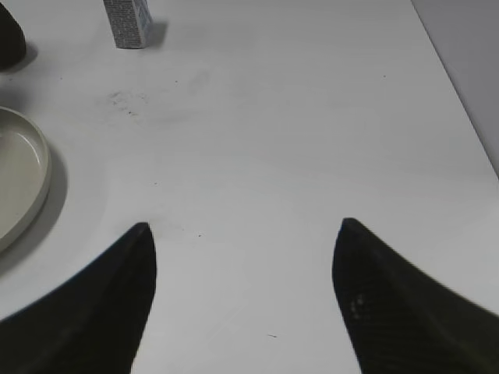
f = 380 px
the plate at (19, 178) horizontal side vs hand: left
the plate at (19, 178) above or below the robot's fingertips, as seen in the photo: above
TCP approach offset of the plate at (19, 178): 0.29m
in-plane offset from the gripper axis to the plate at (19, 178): left 0.24m / down 0.11m
